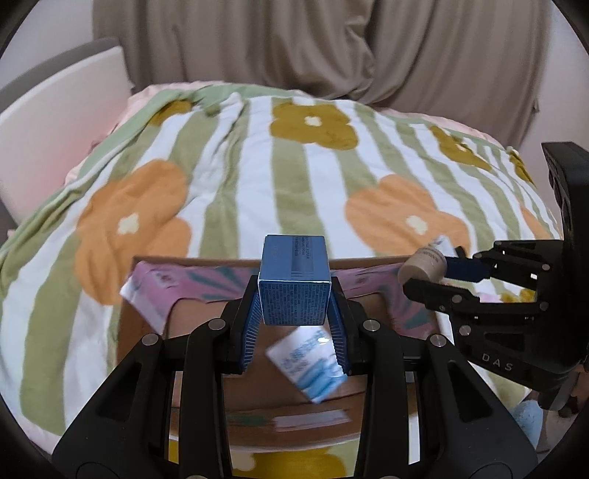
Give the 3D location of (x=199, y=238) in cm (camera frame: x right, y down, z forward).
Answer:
(-15.5, 2.2, 34.5)

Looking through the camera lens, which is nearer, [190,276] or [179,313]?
[190,276]

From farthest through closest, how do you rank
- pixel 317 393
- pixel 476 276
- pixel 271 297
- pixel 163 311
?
pixel 163 311 > pixel 317 393 > pixel 476 276 > pixel 271 297

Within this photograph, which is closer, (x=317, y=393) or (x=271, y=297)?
(x=271, y=297)

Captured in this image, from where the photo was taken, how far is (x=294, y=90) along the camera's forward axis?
0.749 metres

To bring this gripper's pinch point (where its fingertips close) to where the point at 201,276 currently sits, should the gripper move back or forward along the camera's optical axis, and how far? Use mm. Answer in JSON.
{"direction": "forward", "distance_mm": 84}

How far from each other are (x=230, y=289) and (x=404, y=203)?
1.209ft

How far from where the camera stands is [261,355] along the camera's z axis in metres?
0.238

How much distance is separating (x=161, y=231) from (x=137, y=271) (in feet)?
0.552

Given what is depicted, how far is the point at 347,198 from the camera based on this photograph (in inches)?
16.73

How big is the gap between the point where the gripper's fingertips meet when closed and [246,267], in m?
0.089

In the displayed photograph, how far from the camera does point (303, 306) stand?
4.15 inches

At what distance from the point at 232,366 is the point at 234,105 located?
2.239 ft

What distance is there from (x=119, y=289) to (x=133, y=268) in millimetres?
127

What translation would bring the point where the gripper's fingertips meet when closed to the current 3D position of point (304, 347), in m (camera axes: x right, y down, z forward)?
(0.011, 0.097, 0.087)

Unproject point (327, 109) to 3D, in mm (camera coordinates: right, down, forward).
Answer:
(105, -368, 650)

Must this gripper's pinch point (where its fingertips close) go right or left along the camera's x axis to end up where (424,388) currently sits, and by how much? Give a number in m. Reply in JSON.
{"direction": "right", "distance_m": 0.042}

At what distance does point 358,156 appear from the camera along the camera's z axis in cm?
52.2

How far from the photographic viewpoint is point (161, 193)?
360mm

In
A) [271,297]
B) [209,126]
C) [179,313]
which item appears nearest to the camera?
[271,297]

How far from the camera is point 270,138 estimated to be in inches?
20.08

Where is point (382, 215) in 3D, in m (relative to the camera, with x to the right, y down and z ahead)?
(0.161, -0.017, 0.393)

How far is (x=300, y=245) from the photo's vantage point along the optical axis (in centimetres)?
11.6

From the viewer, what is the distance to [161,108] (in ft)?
1.426

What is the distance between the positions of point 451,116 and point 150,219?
1.275m

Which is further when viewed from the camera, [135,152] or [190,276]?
[135,152]

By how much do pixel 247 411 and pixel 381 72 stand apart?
1.015 metres
